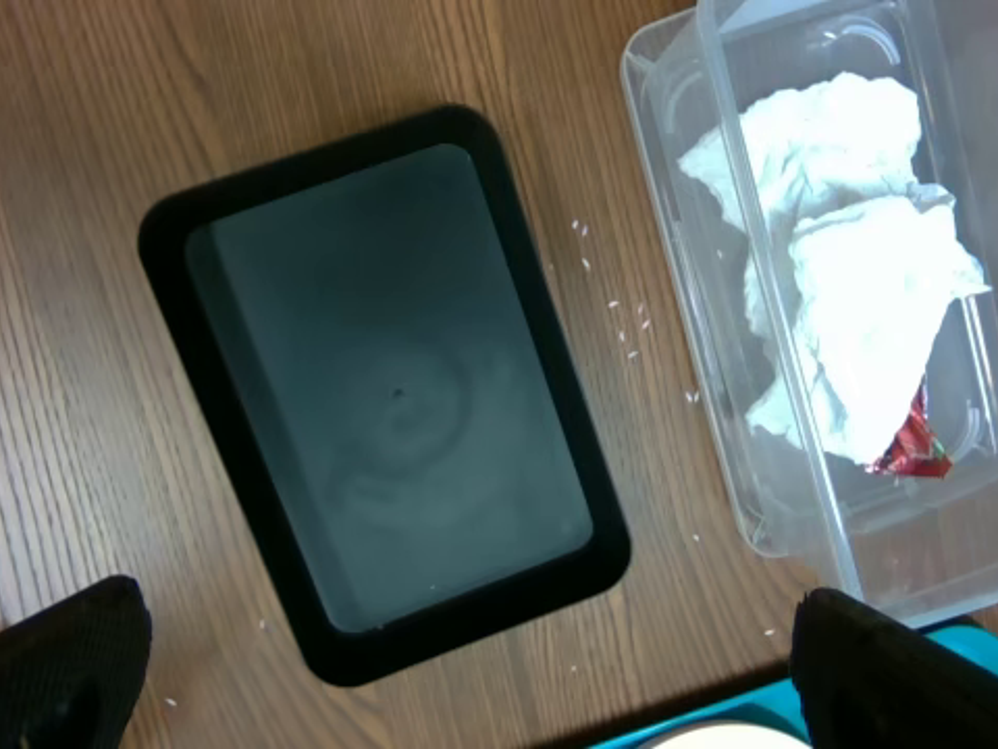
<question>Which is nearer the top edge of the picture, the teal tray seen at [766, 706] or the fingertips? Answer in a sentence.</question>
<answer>The fingertips are closer to the top edge than the teal tray seen at [766, 706].</answer>
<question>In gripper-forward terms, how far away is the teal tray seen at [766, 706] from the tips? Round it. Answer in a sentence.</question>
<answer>In the gripper's forward direction, the gap from the tips to the teal tray measures 22 cm.</answer>
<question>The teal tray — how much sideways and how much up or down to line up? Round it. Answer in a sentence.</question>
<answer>Depth aside, aligning with the teal tray needs a move of 19 cm right and 31 cm down.</answer>
